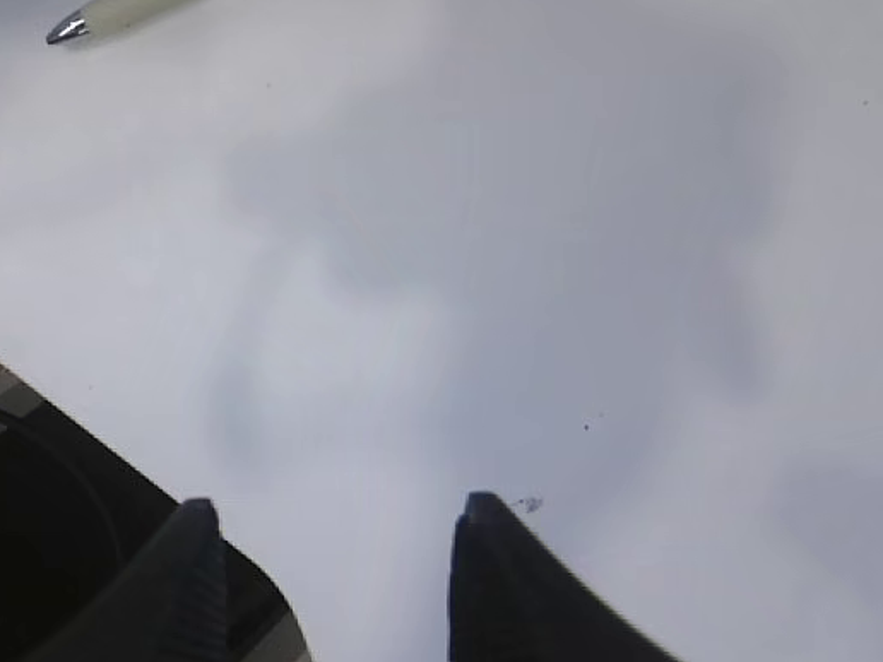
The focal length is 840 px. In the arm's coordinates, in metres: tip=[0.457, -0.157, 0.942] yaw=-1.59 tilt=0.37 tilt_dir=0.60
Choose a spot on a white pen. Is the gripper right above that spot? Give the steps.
White pen: pixel (120, 12)
Where the gripper would land: (425, 362)
Error right in the image ≈ -0.103 m
Error up in the image ≈ 0.113 m
Image right, in the arm's axes = (cos(yaw), sin(yaw)) = (cos(-1.59), sin(-1.59)) = (-0.019, -1.000)
Image up, in the arm's axes = (-sin(yaw), cos(yaw)) = (1.000, -0.019)
Move = error right × image right + error up × image up = -0.103 × (-0.019, -1.000) + 0.113 × (1.000, -0.019) = (0.115, 0.101) m
New position = tip + move = (0.457, -0.157) + (0.115, 0.101) = (0.572, -0.056) m
Distance to move = √(0.115² + 0.101²) = 0.153 m
Lined up (within 0.02 m)? 0.153 ≥ 0.02, so no
